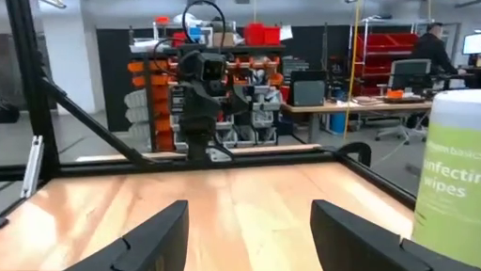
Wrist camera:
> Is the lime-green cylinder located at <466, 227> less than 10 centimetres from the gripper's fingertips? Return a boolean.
false
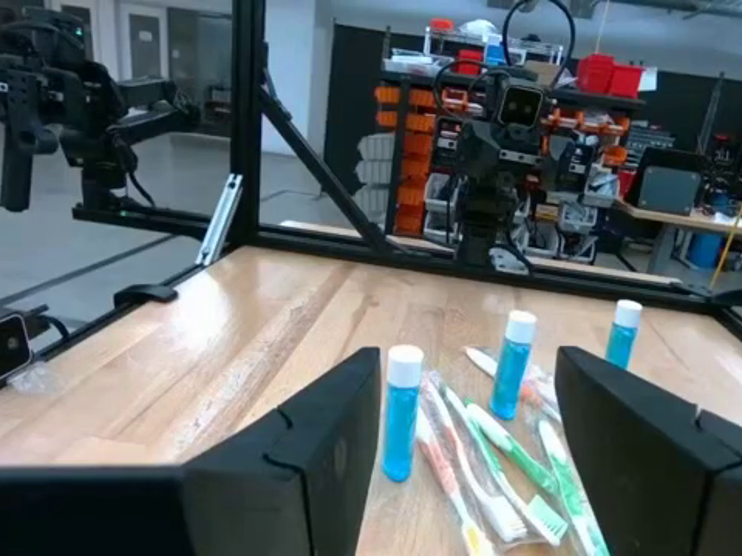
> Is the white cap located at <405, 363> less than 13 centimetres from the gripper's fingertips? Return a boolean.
false
